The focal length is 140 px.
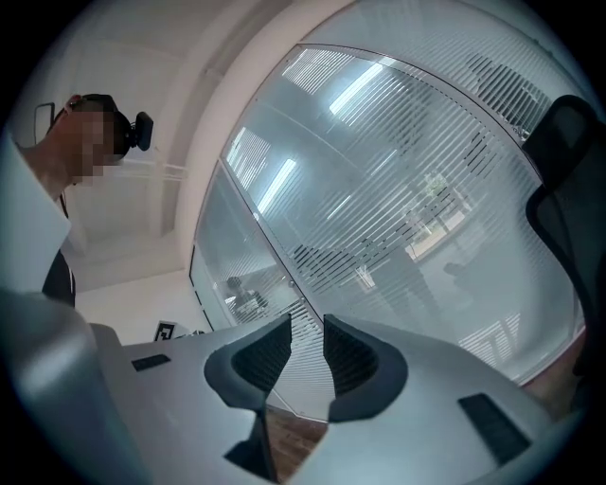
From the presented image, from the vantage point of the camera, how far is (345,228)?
504 mm

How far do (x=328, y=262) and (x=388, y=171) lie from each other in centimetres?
38.7

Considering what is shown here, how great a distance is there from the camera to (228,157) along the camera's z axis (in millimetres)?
856

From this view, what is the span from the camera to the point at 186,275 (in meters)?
1.75

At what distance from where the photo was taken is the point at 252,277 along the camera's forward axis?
80.1cm

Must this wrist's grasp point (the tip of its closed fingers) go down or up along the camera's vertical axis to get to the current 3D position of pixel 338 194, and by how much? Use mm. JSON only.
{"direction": "up", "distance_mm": 223}

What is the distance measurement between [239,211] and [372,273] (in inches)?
30.46

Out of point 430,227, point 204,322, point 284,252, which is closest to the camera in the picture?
point 430,227

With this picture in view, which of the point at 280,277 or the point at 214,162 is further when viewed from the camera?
the point at 214,162

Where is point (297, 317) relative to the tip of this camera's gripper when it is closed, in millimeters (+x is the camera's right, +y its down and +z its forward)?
(-27, 315, 531)

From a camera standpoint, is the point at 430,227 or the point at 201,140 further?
the point at 201,140

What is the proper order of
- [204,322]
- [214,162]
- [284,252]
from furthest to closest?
[204,322] > [214,162] > [284,252]

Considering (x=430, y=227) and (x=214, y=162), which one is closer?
(x=430, y=227)

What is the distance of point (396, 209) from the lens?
0.40 metres

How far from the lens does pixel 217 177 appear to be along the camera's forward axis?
941 mm

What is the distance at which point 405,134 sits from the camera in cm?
33.6

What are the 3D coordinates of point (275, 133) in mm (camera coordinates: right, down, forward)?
(-151, -547, 616)

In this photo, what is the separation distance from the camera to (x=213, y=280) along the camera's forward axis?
116.8cm

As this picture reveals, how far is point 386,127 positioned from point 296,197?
43.1 centimetres

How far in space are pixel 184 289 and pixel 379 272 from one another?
7.759 feet

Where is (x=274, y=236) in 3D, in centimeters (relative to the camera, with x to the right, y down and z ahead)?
(-14.8, -2.3, 67.9)

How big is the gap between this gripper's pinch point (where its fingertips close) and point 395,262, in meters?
0.43

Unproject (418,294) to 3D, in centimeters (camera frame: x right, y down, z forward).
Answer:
(37.2, 17.4, 38.3)

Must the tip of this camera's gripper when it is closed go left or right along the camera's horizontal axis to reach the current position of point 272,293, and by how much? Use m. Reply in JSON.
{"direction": "left", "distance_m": 0.164}

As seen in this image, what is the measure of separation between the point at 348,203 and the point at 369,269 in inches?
9.60

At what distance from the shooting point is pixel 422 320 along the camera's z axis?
0.37m

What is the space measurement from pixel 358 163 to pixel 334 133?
16.2 centimetres
